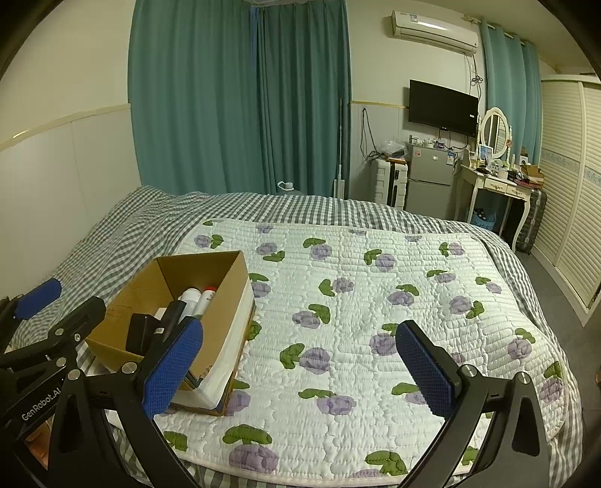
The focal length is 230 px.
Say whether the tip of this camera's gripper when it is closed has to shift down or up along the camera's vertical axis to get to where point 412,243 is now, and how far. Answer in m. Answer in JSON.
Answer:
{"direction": "up", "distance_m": 0.056}

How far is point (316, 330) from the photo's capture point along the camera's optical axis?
34.9 centimetres

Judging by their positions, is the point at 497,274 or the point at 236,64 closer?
the point at 497,274

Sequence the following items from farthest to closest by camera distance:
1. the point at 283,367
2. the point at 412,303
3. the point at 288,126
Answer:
the point at 288,126, the point at 412,303, the point at 283,367

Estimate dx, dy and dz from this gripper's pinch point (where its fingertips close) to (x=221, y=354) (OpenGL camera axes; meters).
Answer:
(-0.086, -0.074, -0.092)

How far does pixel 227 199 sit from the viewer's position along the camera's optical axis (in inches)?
28.37

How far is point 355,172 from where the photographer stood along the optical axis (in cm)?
214.4

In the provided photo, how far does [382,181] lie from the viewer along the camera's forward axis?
173.0cm

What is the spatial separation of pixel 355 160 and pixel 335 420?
7.323ft

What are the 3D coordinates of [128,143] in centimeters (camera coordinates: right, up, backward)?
(-77.0, 48.6, -74.0)

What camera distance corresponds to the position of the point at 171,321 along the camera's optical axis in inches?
11.49

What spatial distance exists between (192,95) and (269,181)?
4.465 feet

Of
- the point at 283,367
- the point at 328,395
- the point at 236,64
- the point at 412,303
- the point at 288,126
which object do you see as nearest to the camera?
the point at 328,395

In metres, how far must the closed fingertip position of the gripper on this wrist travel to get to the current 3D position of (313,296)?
0.29

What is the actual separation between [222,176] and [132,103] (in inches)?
36.89

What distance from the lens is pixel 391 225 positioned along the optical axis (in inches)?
22.02

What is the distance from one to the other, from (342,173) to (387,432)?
2297 millimetres

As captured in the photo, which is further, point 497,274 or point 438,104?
point 438,104

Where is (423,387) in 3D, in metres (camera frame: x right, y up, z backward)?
(0.050, -0.055, -0.072)

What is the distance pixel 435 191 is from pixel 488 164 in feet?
2.08

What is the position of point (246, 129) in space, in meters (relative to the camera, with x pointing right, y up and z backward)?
(-0.494, 1.123, -1.872)

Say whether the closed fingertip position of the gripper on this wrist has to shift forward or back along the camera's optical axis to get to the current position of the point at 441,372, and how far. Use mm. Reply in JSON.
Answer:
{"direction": "back", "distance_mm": 66}

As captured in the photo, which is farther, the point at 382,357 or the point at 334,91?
the point at 334,91

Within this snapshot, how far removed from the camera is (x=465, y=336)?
11.17 inches

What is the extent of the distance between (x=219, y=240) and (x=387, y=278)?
38.5 cm

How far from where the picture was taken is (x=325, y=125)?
203.0cm

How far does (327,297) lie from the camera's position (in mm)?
414
